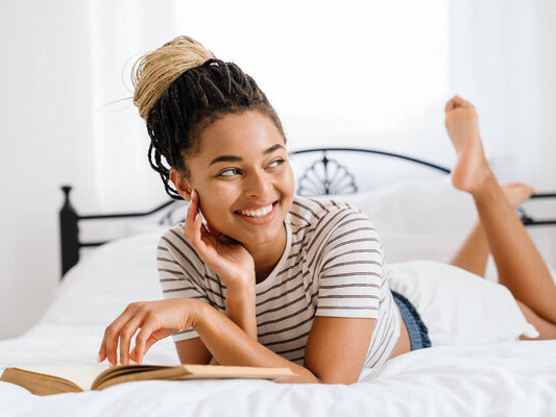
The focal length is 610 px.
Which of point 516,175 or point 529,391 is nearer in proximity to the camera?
point 529,391

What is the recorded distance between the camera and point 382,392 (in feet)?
2.33

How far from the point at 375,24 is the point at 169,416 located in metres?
2.25

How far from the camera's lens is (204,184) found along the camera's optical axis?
1.01 m

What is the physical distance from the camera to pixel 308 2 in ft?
8.58

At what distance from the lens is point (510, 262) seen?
5.23ft

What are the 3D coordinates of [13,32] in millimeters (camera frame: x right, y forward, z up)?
(-1185, 2738, 786)

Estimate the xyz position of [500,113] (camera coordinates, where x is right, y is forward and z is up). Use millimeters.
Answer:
(929, 2531, 399)

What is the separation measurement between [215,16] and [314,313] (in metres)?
1.87

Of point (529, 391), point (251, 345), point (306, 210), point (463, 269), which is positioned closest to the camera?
point (529, 391)

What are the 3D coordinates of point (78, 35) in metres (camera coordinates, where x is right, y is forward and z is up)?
(-0.88, 2.70, 0.76)

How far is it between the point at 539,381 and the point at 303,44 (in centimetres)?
212

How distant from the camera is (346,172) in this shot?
256cm

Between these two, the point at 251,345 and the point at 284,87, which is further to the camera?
the point at 284,87

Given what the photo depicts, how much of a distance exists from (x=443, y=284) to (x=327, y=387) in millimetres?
824

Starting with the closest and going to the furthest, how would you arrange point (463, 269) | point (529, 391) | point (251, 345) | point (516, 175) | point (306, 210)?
1. point (529, 391)
2. point (251, 345)
3. point (306, 210)
4. point (463, 269)
5. point (516, 175)

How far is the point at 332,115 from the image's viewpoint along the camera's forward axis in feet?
8.53

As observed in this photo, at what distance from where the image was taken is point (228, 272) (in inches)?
39.5

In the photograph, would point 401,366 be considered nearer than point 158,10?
Yes

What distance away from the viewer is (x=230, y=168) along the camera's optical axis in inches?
38.6

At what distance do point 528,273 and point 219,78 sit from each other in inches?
40.2

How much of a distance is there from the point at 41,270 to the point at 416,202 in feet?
5.51

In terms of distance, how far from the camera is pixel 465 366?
2.63 ft
